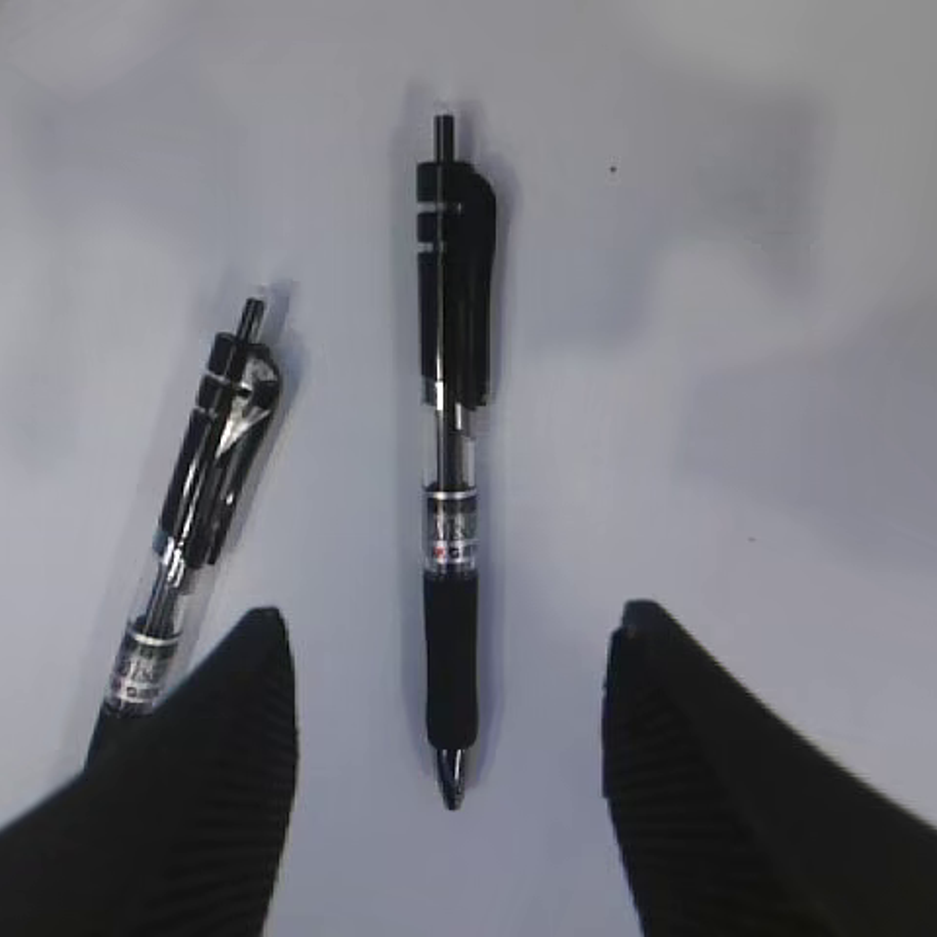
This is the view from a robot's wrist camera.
does the gripper's pointing line pass within 0.02 m of the pen seen at (455,196)
True or false?
False
The pen seen at (455,196): how far in front of the fingers, along the direction the hand points (m)?
0.091 m.
